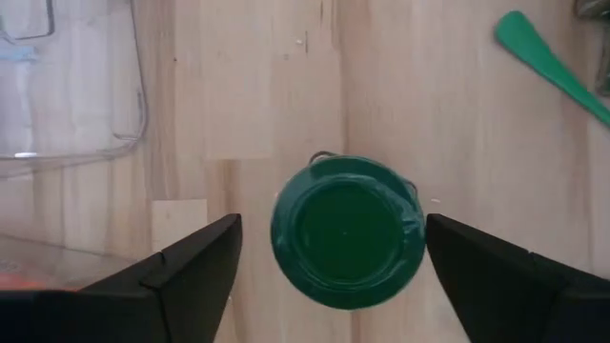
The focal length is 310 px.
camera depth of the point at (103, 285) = 2.4 inches
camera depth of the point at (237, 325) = 7.6 inches
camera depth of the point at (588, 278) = 2.5 inches
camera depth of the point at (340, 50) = 7.5 inches
